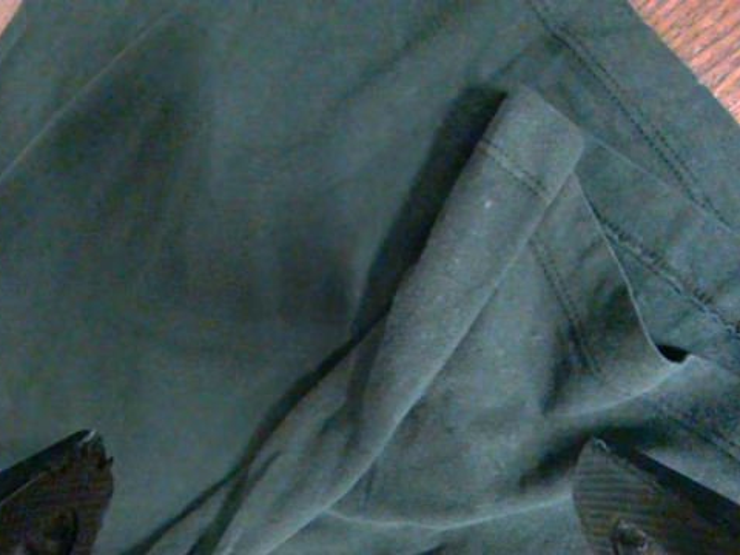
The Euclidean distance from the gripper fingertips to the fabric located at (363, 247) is 127 mm.
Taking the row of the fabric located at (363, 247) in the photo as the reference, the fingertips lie below it.
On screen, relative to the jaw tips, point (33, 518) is lower.
